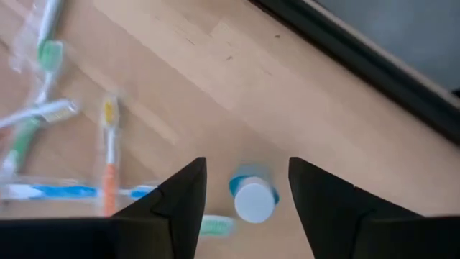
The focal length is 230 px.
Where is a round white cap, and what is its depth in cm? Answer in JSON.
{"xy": [254, 198], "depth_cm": 13.2}
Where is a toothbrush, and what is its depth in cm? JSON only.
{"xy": [111, 112], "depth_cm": 23.3}
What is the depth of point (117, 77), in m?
0.235
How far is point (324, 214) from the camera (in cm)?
7.6
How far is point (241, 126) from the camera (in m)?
0.224
